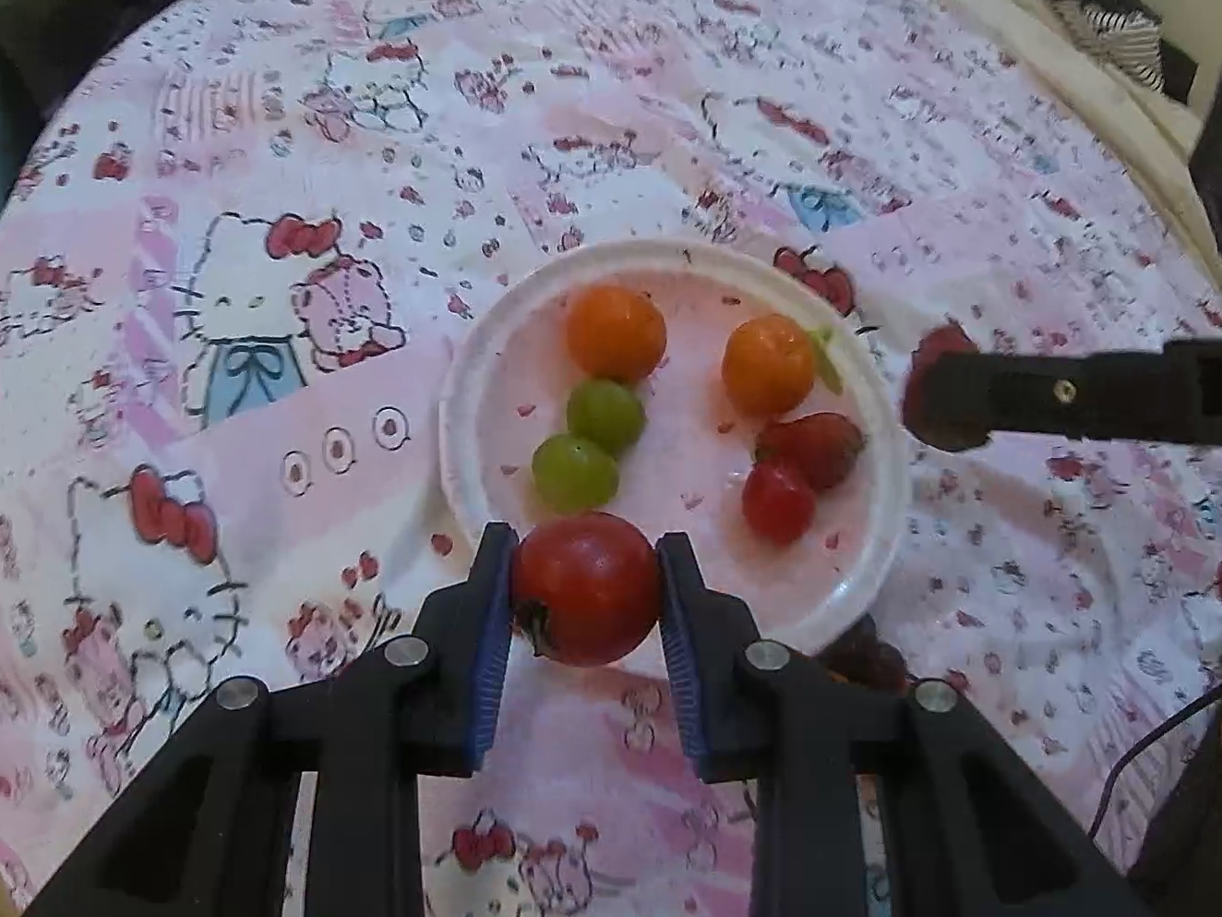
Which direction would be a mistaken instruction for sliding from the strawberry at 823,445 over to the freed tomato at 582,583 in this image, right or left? right
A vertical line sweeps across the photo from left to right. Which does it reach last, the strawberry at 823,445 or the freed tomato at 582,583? the strawberry
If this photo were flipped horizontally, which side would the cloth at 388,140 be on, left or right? right
